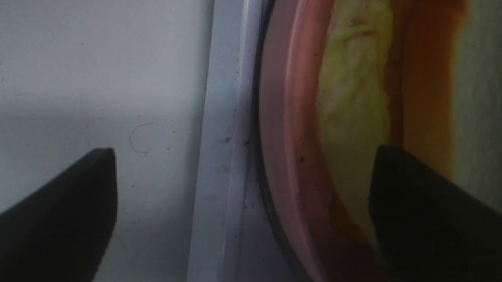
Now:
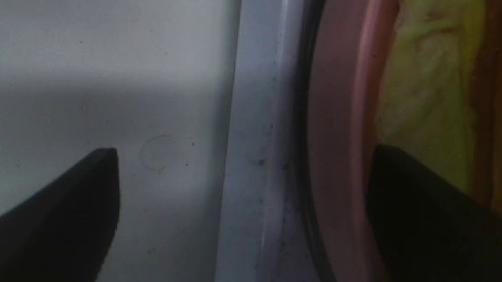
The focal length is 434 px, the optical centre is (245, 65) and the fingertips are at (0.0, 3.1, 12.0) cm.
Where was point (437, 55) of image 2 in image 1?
[360, 52]
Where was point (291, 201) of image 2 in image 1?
[251, 173]
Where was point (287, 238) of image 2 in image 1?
[248, 203]
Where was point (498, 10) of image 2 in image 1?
[402, 17]
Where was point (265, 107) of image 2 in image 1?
[230, 95]
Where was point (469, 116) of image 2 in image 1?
[384, 98]
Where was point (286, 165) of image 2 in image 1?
[247, 141]
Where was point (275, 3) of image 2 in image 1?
[238, 12]
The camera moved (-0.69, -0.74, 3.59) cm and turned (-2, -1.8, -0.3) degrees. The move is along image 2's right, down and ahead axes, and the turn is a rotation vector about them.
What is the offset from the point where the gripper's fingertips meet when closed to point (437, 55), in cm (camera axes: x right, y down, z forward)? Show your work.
Match in image 1: (360, 52)
Lens distortion: small
With the camera's turn undone = (360, 52) rotated by (2, 1.8, 0.3) degrees = (375, 37)
Parallax in x = 375 - 437 = -62 px
Pixels from centre = 375 - 245 = 130 px
Depth = (focal length * move right - pixels from centre * move ahead) / parallax = (434 * (-0.69) - 130 * 3.59) / (-62) = (-299.46 - 466.7) / (-62) = -766.16 / (-62) = 12.4 cm
Right of the camera = (x - centre x) * depth / focal length = (437 - 245) * 12.4 / 434 = 5.5 cm
Down from the camera = (y - centre y) * depth / focal length = (55 - 65) * 12.4 / 434 = -0.3 cm
Offset = (right, down, depth) - fingertips = (5.5, -0.3, 12.4) - (0.0, 3.1, 12.0) = (5.5, -3.4, 0.4) cm
Is that point where the fingertips would close? no
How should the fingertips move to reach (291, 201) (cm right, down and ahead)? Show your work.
Match in image 1: (251, 173)
Lens distortion: small
With the camera's turn undone = (251, 173) rotated by (2, 1.8, 0.3) degrees = (264, 157)
Parallax in y = 157 - 201 = -44 px
Pixels from centre = 157 - 65 = 92 px
Depth = (focal length * move down - pixels from centre * move ahead) / parallax = (434 * (-0.74) - 92 * 3.59) / (-44) = (-321.16 - 330.28) / (-44) = -651.44 / (-44) = 14.8 cm
Right of the camera = (x - centre x) * depth / focal length = (291 - 245) * 14.8 / 434 = 1.6 cm
Down from the camera = (y - centre y) * depth / focal length = (201 - 65) * 14.8 / 434 = 4.6 cm
Offset = (right, down, depth) - fingertips = (1.6, 4.6, 14.8) - (0.0, 3.1, 12.0) = (1.6, 1.5, 2.8) cm
Is that point where the fingertips would close? no
